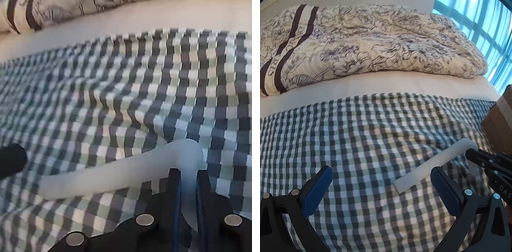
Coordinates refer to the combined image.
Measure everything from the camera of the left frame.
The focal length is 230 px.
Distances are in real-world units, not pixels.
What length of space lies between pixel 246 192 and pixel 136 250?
0.290ft

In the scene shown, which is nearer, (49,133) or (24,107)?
(49,133)

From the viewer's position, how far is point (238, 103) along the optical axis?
15.4cm

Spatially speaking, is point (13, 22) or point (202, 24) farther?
point (13, 22)

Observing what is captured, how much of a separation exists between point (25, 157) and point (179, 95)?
0.13 metres

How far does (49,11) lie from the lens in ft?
1.33

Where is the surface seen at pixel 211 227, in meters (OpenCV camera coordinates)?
(0.029, 0.037, 0.072)

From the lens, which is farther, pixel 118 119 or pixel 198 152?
pixel 118 119

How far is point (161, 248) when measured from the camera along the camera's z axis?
2.67 inches

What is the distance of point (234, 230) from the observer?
0.214ft

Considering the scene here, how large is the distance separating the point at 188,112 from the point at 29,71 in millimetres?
278

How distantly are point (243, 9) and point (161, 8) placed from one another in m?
0.12

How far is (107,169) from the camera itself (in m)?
0.17

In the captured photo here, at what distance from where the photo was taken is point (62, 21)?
0.42 meters

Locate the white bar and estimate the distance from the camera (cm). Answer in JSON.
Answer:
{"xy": [114, 175], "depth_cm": 16.3}

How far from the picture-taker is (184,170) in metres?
0.13

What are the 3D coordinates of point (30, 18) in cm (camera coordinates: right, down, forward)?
(-23.8, -23.7, 45.1)

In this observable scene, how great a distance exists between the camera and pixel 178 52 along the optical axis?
0.699 feet
